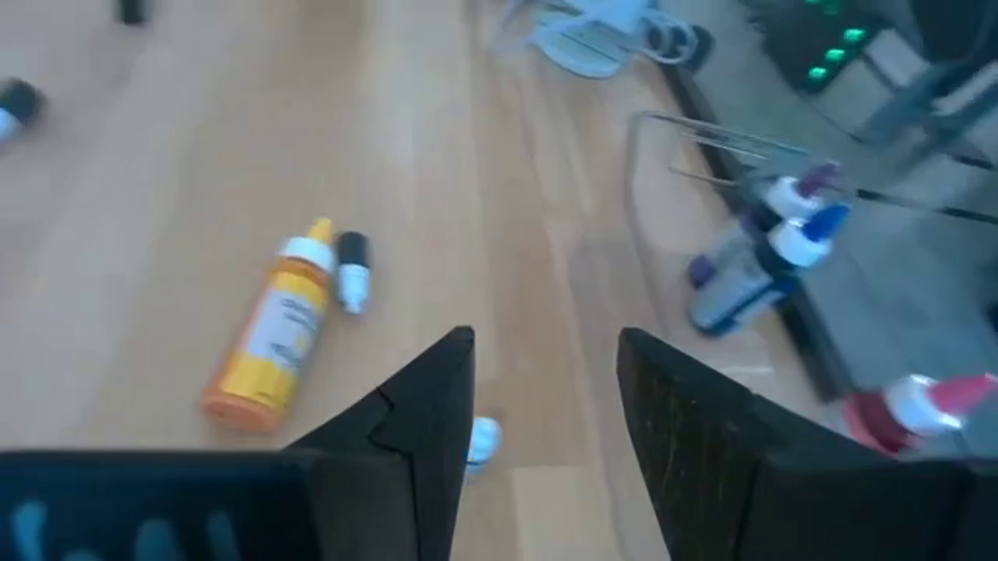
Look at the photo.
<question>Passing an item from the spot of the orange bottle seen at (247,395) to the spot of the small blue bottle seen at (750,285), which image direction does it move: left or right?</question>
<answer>right</answer>
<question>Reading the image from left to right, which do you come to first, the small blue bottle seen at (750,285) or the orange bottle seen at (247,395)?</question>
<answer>the orange bottle</answer>
